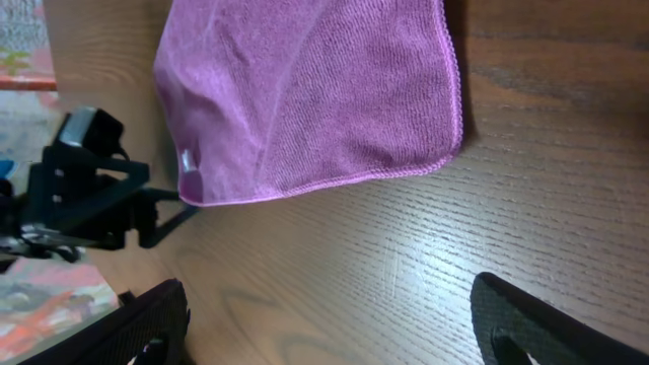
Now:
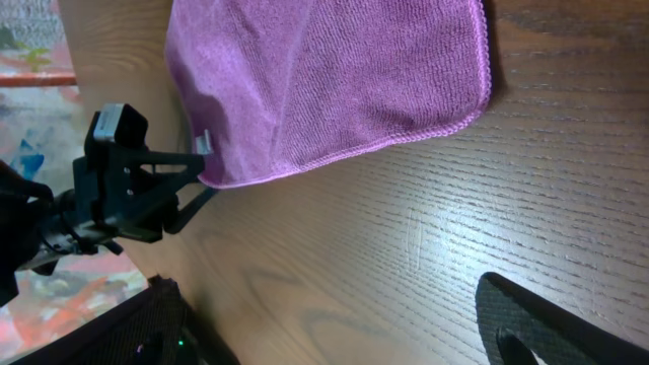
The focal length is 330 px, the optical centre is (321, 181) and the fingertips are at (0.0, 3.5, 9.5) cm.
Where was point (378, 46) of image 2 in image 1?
[362, 86]
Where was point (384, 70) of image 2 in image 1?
[367, 109]
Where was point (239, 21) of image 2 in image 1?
[230, 49]
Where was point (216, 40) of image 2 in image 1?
[206, 63]
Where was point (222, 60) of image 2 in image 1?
[211, 83]
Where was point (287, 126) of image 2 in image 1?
[272, 153]
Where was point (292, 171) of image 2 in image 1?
[275, 196]
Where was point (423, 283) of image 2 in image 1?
[398, 311]
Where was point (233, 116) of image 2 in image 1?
[219, 136]
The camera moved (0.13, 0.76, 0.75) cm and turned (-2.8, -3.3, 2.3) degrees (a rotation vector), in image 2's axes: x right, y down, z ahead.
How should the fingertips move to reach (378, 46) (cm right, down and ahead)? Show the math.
In image 1: (362, 86)
Lens distortion: small, but the point shifts too little to triangulate reliably
Depth by eye: about 17.3 cm
Right of the camera = (x - centre x) * depth / focal length = (378 - 321) * 17.3 / 330 = 3.0 cm
Down from the camera = (y - centre y) * depth / focal length = (46 - 181) * 17.3 / 330 = -7.1 cm
From the fingertips = (right, down, depth) - fingertips = (3.0, -7.1, 17.3) - (0.0, 3.5, 9.5) = (3.0, -10.6, 7.8) cm
Is that point where the fingertips would close? no
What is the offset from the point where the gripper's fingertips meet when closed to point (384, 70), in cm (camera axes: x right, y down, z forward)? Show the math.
In image 1: (367, 109)
Lens distortion: small
With the camera's turn undone = (367, 109) rotated by (2.8, 3.3, -2.3) degrees = (384, 89)
Parallax in y = 89 - 70 = 19 px
Pixels from centre = 89 - 181 = -92 px
Depth = (focal length * move down - pixels from centre * move ahead) / parallax = (330 * 0.76 - (-92) * 0.75) / 19 = (250.8 - (-69)) / 19 = 319.8 / 19 = 16.8 cm
Right of the camera = (x - centre x) * depth / focal length = (384 - 321) * 16.8 / 330 = 3.2 cm
Down from the camera = (y - centre y) * depth / focal length = (70 - 181) * 16.8 / 330 = -5.7 cm
From the fingertips = (right, down, depth) - fingertips = (3.2, -5.7, 16.8) - (0.0, 3.5, 9.5) = (3.2, -9.2, 7.3) cm
Is that point where the fingertips would close? no
